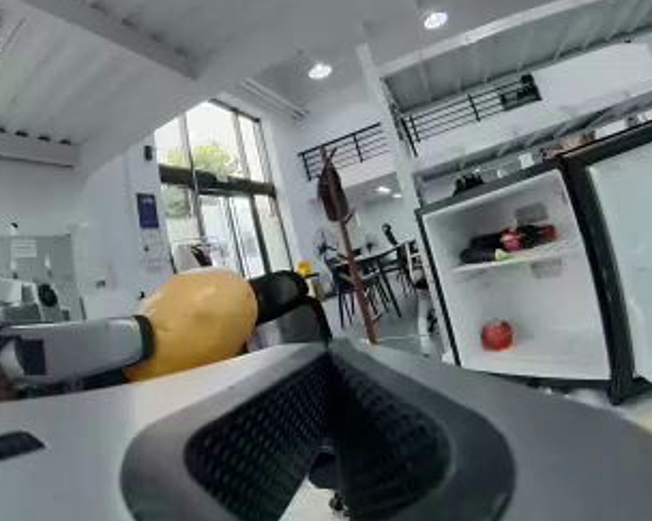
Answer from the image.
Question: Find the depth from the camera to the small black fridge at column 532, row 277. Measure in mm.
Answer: Approximately 800 mm

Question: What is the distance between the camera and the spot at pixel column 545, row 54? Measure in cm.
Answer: Approximately 124.8 cm

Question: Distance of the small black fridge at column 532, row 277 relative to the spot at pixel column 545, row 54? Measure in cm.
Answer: Approximately 130.6 cm

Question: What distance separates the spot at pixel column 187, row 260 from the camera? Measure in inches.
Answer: Approximately 155.2 in

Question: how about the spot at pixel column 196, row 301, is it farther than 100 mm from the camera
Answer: Yes

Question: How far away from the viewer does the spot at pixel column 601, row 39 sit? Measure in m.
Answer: Approximately 1.144 m

